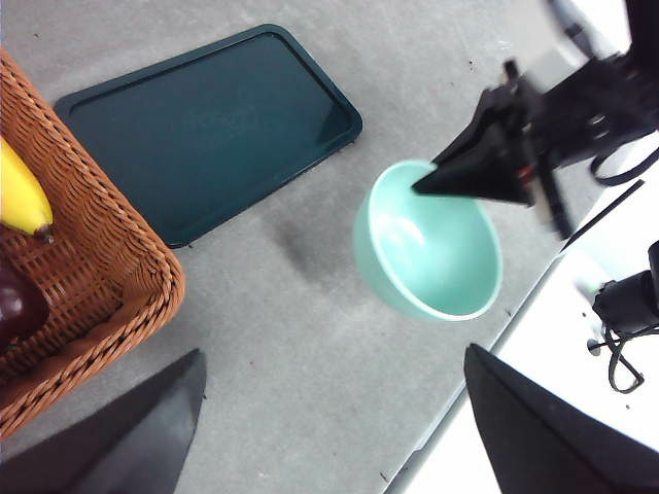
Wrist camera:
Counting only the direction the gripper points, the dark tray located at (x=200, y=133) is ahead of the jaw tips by 0.346 m.
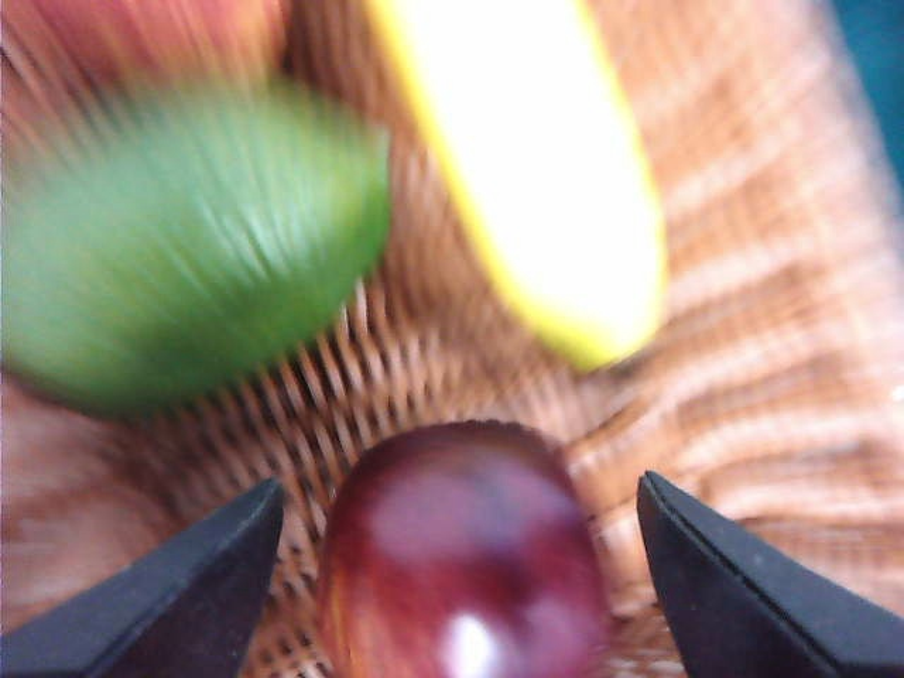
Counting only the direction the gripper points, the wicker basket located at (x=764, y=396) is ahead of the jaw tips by 0.037 m.
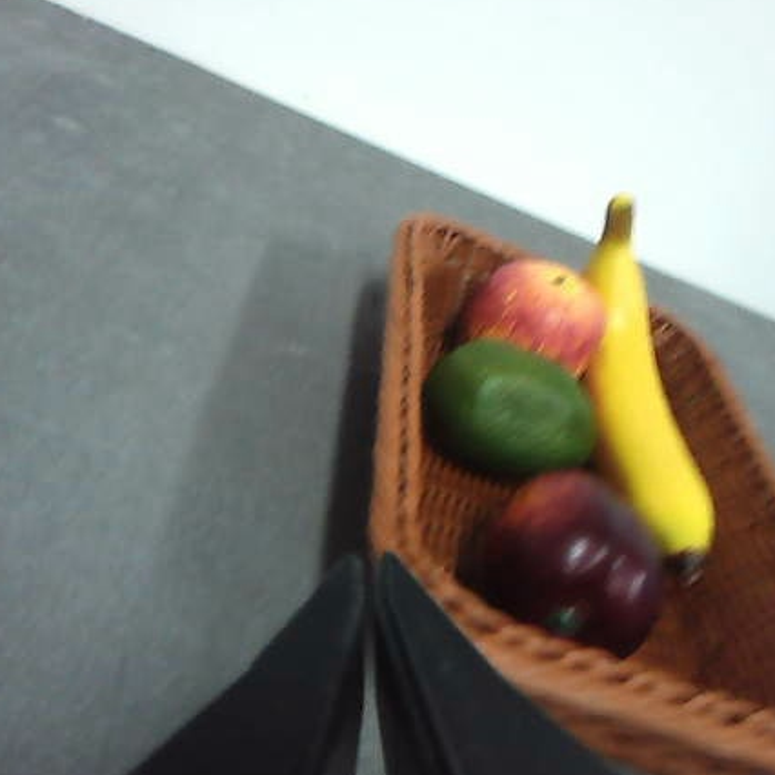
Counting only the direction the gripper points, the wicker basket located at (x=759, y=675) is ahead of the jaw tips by 0.153 m.
